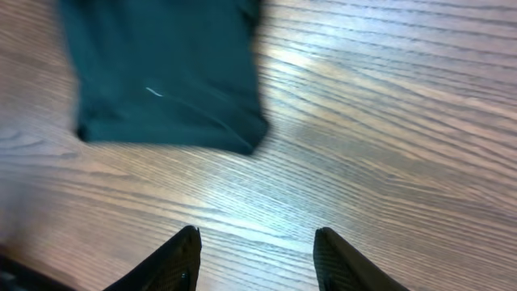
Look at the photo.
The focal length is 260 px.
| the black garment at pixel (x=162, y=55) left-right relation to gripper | Left. |
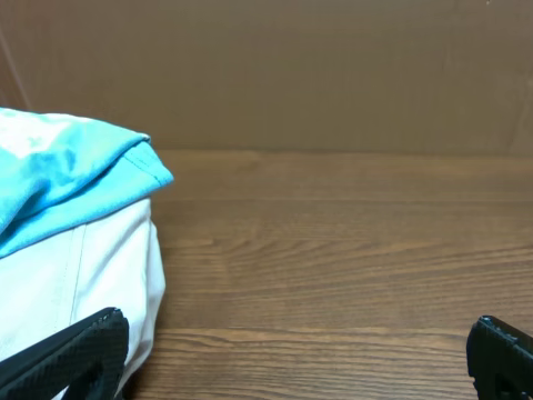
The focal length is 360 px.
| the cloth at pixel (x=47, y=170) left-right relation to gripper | Left. |
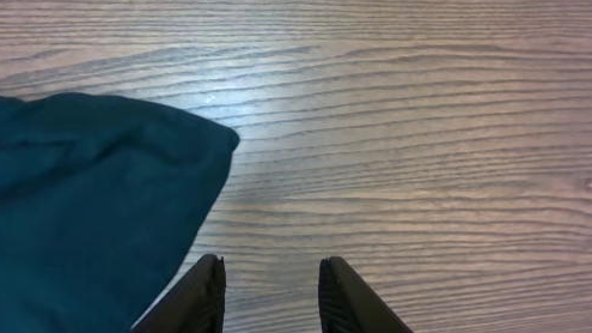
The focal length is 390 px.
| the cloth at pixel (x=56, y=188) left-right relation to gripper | Left. |
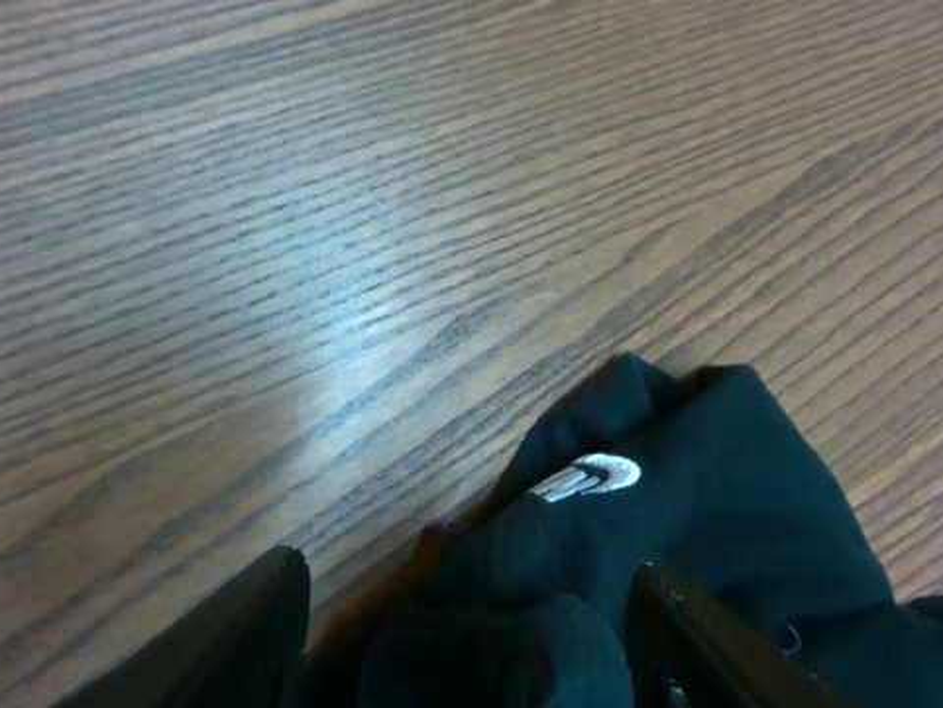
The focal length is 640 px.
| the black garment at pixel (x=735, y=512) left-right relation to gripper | Right. |
